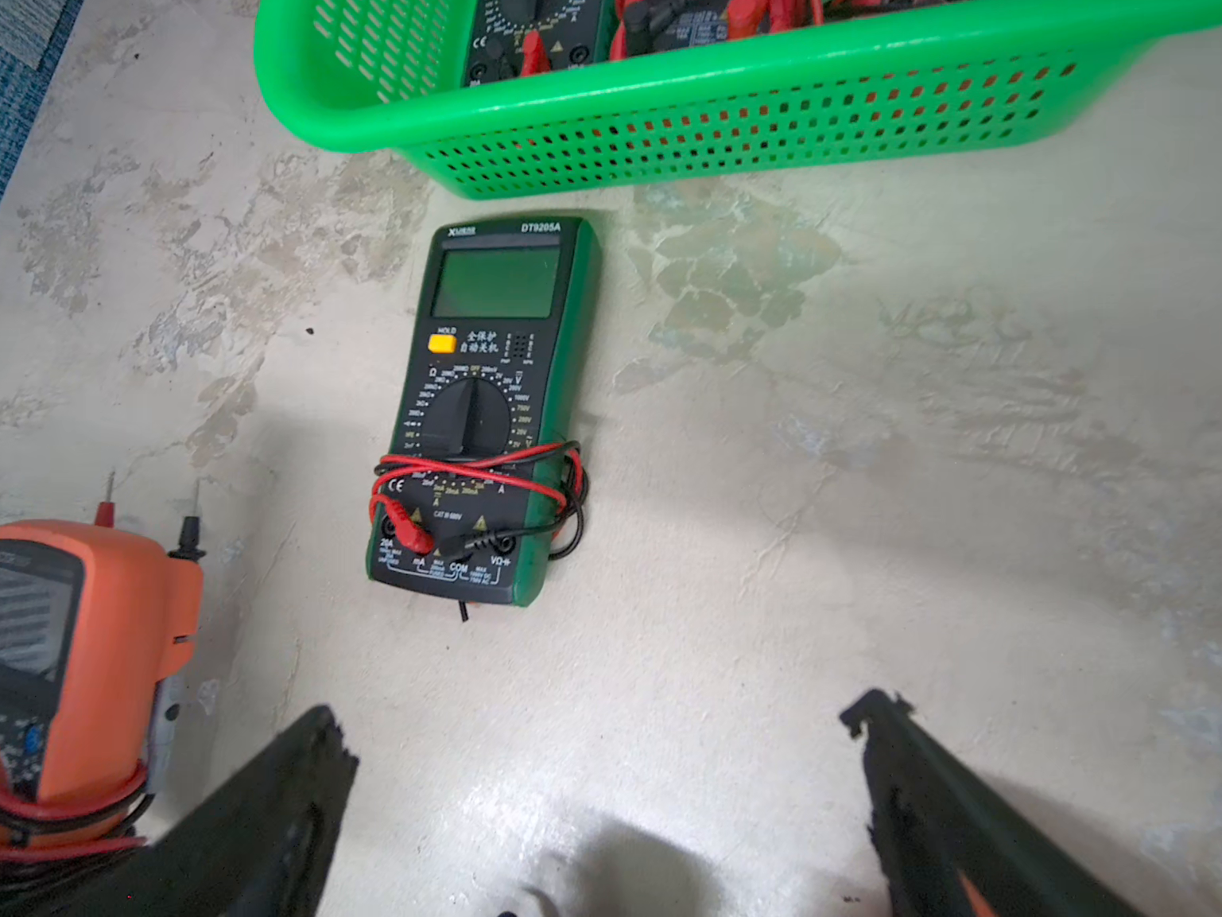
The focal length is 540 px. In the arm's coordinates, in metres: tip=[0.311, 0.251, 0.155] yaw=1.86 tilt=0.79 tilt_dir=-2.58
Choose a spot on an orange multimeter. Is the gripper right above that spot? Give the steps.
Orange multimeter: at (62, 641)
Where the gripper would land: (692, 667)
Gap right in the image ≈ -0.217 m
Gap up in the image ≈ 0.009 m
Image right, in the arm's axes = (cos(yaw), sin(yaw)) = (cos(1.86), sin(1.86)) = (-0.285, 0.958)
Image up, in the arm's axes = (-sin(yaw), cos(yaw)) = (-0.958, -0.285)
Move = gap right · image right + gap up · image up = -0.217 · (-0.285, 0.958) + 0.009 · (-0.958, -0.285) = (0.053, -0.210) m
New position = tip + move = (0.311, 0.251) + (0.053, -0.210) = (0.364, 0.041) m
Distance to move = √(0.053² + (-0.210)²) = 0.217 m
Lined up (within 0.02 m)? 0.217 ≥ 0.02, so no
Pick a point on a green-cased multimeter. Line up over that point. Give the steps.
Green-cased multimeter: at (483, 409)
Where the gripper would land: (692, 667)
Gap right in the image ≈ -0.084 m
Gap up in the image ≈ 0.101 m
Image right, in the arm's axes = (cos(yaw), sin(yaw)) = (cos(1.86), sin(1.86)) = (-0.285, 0.958)
Image up, in the arm's axes = (-sin(yaw), cos(yaw)) = (-0.958, -0.285)
Move = gap right · image right + gap up · image up = -0.084 · (-0.285, 0.958) + 0.101 · (-0.958, -0.285) = (-0.073, -0.109) m
New position = tip + move = (0.311, 0.251) + (-0.073, -0.109) = (0.238, 0.142) m
Distance to move = √((-0.073)² + (-0.109)²) = 0.131 m
Lined up already (within 0.02 m)? 0.131 ≥ 0.02, so no
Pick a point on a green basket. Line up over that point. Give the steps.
Green basket: at (673, 71)
Where the gripper would land: (692, 667)
Gap right in the image ≈ 0.014 m (as if seen from straight overhead; perspective puts the point's pixel left of the landing spot)
Gap up in the image ≈ 0.174 m
Image right, in the arm's axes = (cos(yaw), sin(yaw)) = (cos(1.86), sin(1.86)) = (-0.285, 0.958)
Image up, in the arm's axes = (-sin(yaw), cos(yaw)) = (-0.958, -0.285)
Move = gap right · image right + gap up · image up = 0.014 · (-0.285, 0.958) + 0.174 · (-0.958, -0.285) = (-0.171, -0.036) m
New position = tip + move = (0.311, 0.251) + (-0.171, -0.036) = (0.140, 0.215) m
Distance to move = √((-0.171)² + (-0.036)²) = 0.175 m
Lined up already (within 0.02 m)? 0.175 ≥ 0.02, so no
